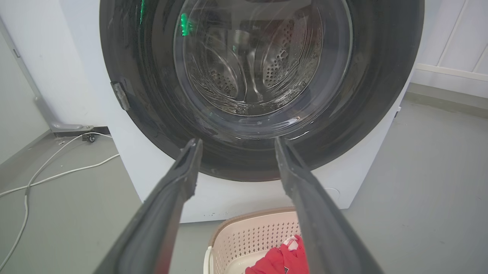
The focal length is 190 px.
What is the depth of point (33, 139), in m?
0.899
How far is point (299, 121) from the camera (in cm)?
41.3
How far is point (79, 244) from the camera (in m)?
0.548
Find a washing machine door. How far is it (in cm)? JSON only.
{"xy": [152, 95], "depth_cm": 32.3}
